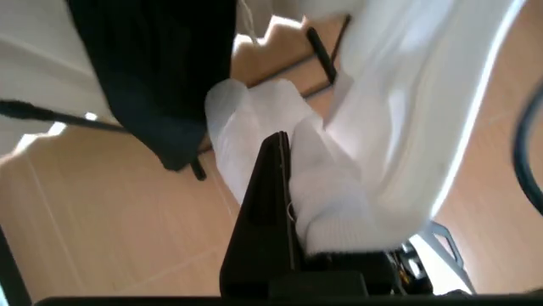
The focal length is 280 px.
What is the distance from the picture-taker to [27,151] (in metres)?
1.48

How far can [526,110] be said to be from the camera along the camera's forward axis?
1191 millimetres

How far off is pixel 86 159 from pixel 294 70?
1165 mm

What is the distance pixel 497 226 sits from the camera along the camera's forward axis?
3.859ft

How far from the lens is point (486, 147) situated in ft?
3.94

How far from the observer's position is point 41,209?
1.44 meters

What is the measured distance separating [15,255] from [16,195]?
305mm

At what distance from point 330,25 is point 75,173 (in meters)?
1.49

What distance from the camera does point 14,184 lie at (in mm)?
1468

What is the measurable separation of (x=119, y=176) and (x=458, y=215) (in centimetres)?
160.9

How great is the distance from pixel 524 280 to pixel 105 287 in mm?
1887

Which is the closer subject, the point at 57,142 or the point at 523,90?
the point at 523,90

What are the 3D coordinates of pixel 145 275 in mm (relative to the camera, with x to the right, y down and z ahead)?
(-606, 600, 1337)

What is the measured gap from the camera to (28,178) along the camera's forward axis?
146.3 cm

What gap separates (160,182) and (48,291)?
78.1 centimetres

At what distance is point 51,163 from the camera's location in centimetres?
145.6

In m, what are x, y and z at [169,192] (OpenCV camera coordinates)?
(-0.498, 0.198, 1.368)

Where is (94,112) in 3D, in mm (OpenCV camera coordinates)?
(-849, -191, 1333)

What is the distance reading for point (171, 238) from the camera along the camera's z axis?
52.81 inches
